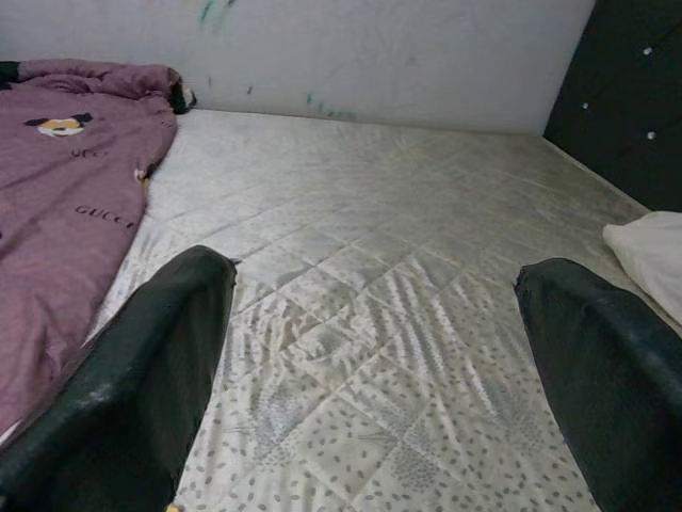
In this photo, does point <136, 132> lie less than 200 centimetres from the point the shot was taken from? yes
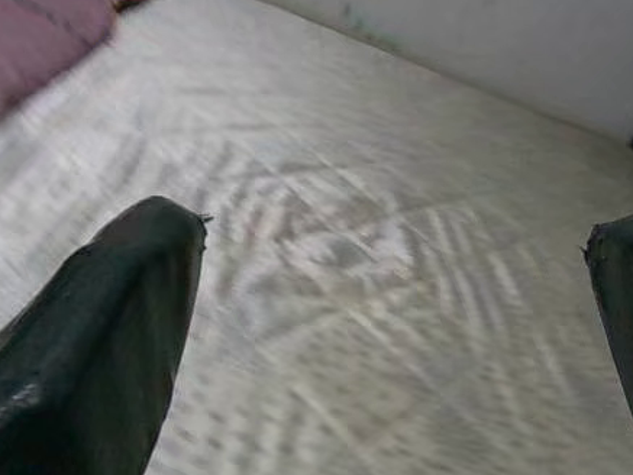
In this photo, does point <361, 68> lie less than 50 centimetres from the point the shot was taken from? no
